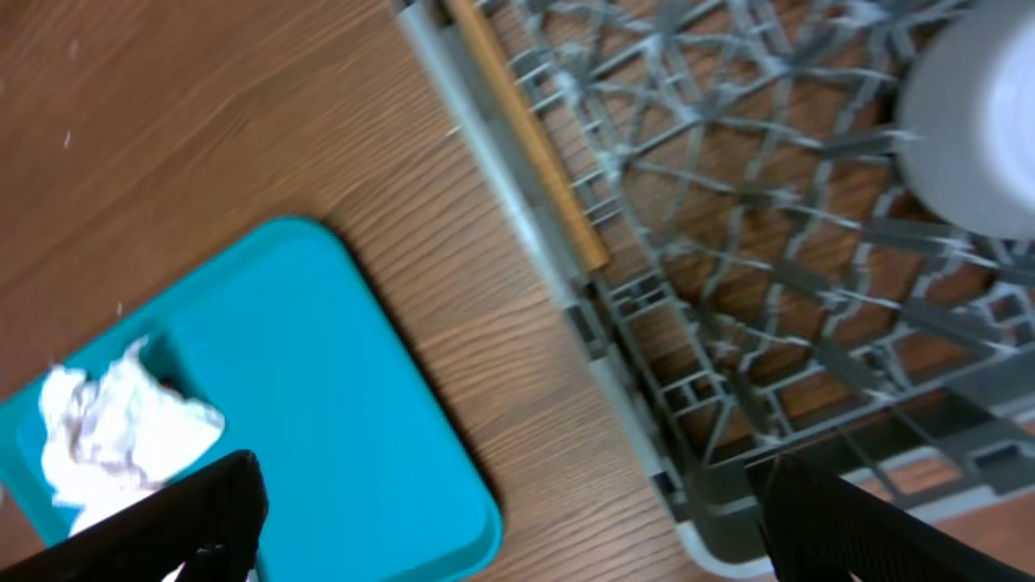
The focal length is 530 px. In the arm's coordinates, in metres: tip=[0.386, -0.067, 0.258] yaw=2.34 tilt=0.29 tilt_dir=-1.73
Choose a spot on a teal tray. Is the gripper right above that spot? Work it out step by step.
Teal tray: at (275, 345)
Spot straight below the gripper: (573, 295)
Error right in the picture ≈ -0.235 m
Error up in the picture ≈ -0.072 m
Picture right, in the arm's axes = (cos(yaw), sin(yaw)) = (cos(2.34), sin(2.34)) = (-0.696, 0.718)
Picture up, in the arm's axes = (-sin(yaw), cos(yaw)) = (-0.718, -0.696)
Move = error right · picture right + error up · picture up = -0.235 · (-0.696, 0.718) + (-0.072) · (-0.718, -0.696) = (0.215, -0.119) m
New position = tip + move = (0.386, -0.067) + (0.215, -0.119) = (0.601, -0.186) m
Distance to move = √(0.215² + (-0.119)²) = 0.246 m
Lined up (within 0.02 m)? 0.246 ≥ 0.02, so no
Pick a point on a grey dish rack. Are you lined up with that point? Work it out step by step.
Grey dish rack: at (785, 293)
Spot straight below the gripper: (573, 295)
Error right in the picture ≈ 0.124 m
Error up in the picture ≈ -0.013 m
Picture right, in the arm's axes = (cos(yaw), sin(yaw)) = (cos(2.34), sin(2.34)) = (-0.696, 0.718)
Picture up, in the arm's axes = (-sin(yaw), cos(yaw)) = (-0.718, -0.696)
Move = error right · picture right + error up · picture up = 0.124 · (-0.696, 0.718) + (-0.013) · (-0.718, -0.696) = (-0.077, 0.098) m
New position = tip + move = (0.386, -0.067) + (-0.077, 0.098) = (0.309, 0.031) m
Distance to move = √((-0.077)² + 0.098²) = 0.125 m
Lined up (within 0.02 m)? 0.125 ≥ 0.02, so no
